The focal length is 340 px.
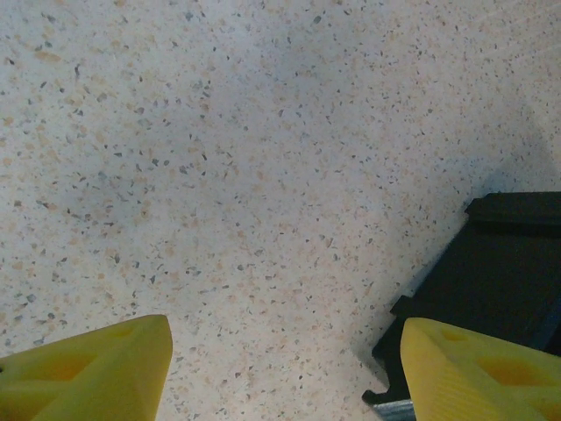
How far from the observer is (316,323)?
0.609ft

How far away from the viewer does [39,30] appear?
128 mm

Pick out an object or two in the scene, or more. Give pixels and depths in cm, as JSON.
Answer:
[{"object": "black bin", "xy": [499, 271], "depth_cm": 18.5}]

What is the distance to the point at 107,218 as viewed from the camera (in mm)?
140

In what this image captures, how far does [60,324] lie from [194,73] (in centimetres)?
11.9

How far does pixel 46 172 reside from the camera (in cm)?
13.0

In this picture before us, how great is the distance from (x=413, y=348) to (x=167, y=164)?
0.12m

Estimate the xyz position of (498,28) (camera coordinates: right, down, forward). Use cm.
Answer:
(16.3, -13.6, 25.3)

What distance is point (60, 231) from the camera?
0.434ft

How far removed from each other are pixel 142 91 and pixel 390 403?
0.19 meters

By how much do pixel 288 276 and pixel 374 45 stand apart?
144mm

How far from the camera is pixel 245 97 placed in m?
0.17

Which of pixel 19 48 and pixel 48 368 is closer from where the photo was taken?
pixel 48 368

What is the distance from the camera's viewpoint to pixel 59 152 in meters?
0.13

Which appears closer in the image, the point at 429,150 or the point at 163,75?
the point at 163,75

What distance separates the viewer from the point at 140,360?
7.7 cm

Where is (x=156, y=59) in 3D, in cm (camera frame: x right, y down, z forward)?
(-5.4, -6.5, 14.7)

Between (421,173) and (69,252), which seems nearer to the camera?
(69,252)
